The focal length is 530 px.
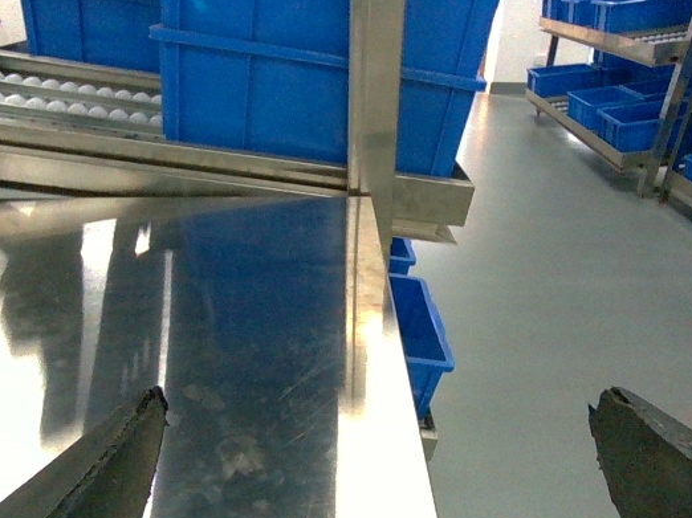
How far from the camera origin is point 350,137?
72.3cm

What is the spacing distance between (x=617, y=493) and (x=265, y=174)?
28.85 inches

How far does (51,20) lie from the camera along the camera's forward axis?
113.7cm

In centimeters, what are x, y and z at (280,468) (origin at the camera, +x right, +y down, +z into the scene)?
(-4.2, 13.5, 33.4)

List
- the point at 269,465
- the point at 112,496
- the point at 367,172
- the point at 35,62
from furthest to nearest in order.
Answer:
the point at 35,62, the point at 367,172, the point at 269,465, the point at 112,496

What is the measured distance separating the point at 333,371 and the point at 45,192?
57.3 cm

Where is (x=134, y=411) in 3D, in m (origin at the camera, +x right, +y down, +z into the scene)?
(-0.036, 0.026, 0.089)

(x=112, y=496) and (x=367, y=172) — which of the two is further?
(x=367, y=172)

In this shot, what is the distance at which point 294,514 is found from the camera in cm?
30.4

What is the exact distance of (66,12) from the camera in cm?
113.2

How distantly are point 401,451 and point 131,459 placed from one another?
0.956ft

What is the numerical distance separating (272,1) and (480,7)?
0.919 feet

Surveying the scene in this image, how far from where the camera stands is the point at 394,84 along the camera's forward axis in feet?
2.254

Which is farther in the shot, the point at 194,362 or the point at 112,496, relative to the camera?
the point at 194,362

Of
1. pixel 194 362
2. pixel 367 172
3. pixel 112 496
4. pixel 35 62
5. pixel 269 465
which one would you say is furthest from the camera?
pixel 35 62

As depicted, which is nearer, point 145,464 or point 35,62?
point 145,464

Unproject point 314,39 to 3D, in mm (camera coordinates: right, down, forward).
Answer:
(-44, -307, 751)

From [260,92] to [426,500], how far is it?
0.634 metres

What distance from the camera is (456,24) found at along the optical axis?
0.740m

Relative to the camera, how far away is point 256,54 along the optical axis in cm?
75.6

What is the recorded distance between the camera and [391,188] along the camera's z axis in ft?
2.470

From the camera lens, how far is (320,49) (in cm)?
75.6

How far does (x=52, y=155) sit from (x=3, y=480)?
54.7 centimetres
